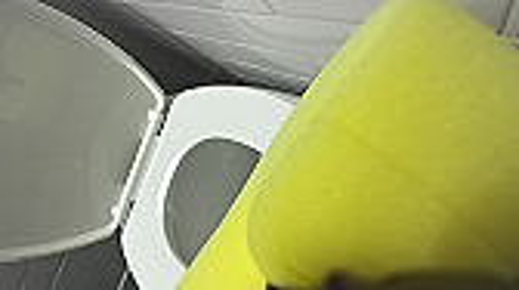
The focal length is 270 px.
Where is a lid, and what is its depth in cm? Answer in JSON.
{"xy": [78, 97], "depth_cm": 43.0}
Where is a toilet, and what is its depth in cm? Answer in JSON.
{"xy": [118, 161], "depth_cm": 49.0}
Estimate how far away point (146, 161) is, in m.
0.497
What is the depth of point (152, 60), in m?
0.682
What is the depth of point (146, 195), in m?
0.490
